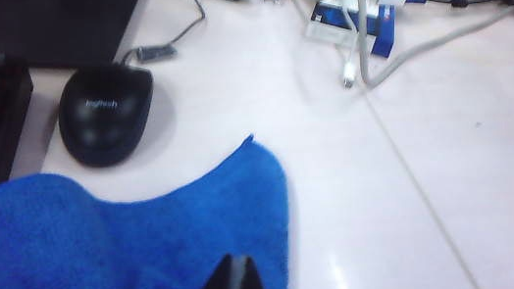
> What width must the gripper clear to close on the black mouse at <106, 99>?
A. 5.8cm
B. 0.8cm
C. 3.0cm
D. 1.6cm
A. 5.8cm
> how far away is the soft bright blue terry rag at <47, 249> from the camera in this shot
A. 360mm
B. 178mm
B. 178mm
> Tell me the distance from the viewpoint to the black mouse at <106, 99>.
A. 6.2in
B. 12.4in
B. 12.4in
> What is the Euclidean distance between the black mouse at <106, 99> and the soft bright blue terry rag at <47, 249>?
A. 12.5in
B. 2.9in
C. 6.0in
C. 6.0in
